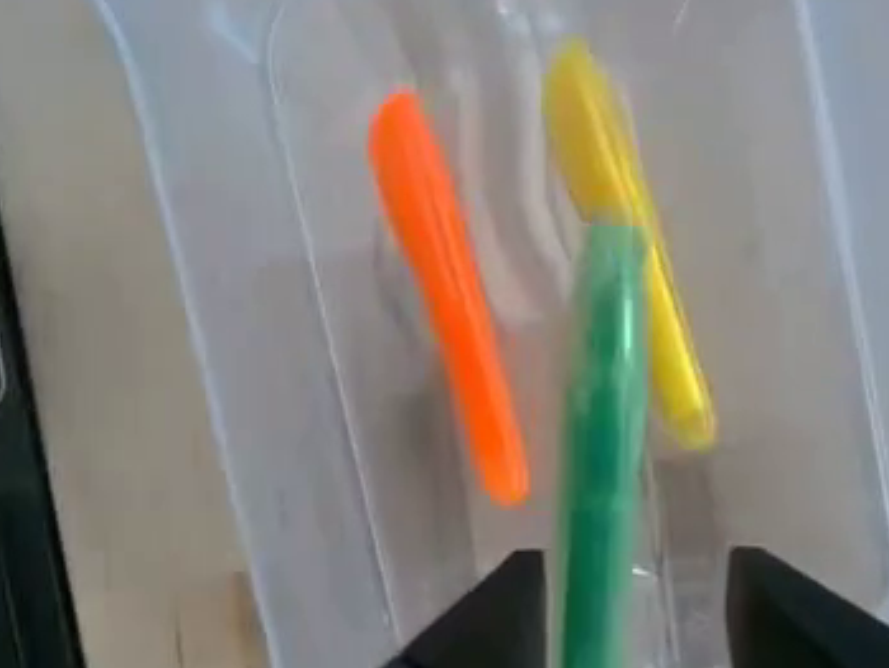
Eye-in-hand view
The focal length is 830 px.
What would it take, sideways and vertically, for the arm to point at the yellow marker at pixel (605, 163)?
left by 0.1 cm, up by 5.0 cm
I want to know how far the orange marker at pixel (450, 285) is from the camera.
about 17.3 cm
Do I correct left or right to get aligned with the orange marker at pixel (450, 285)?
left
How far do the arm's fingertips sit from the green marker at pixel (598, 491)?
about 3.4 cm
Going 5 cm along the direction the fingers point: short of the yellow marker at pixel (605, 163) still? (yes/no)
yes
